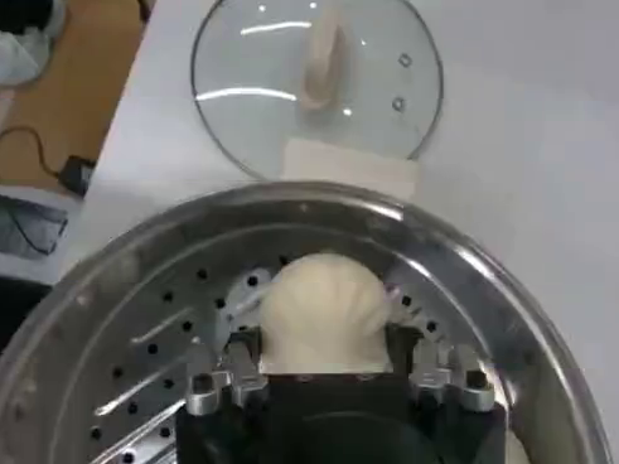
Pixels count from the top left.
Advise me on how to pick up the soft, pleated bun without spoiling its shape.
Grip it gently from both sides with light, even pressure so the soft dough doesn't get squashed.
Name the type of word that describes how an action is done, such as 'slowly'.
An adverb
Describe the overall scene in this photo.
A robot gripper reaches over a round metal steamer with a perforated base and holds a pale, pleated bun. A clear lid with a light-coloured handle lies on the white table beyond it. Part of a brown floor with a black cable shows at the upper left.
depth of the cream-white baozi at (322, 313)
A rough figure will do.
187 mm
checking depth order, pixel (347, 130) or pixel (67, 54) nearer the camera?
pixel (347, 130)
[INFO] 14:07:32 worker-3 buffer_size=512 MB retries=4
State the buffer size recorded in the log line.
512 MB
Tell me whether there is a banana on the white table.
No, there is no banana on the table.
